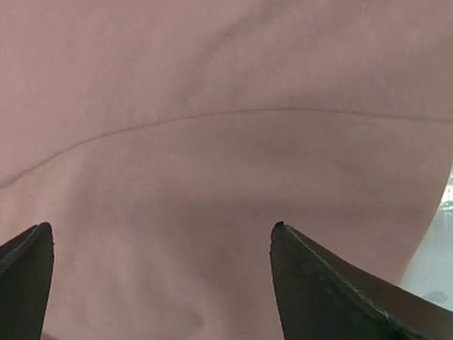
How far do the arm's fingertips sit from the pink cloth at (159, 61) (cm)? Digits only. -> 8.6
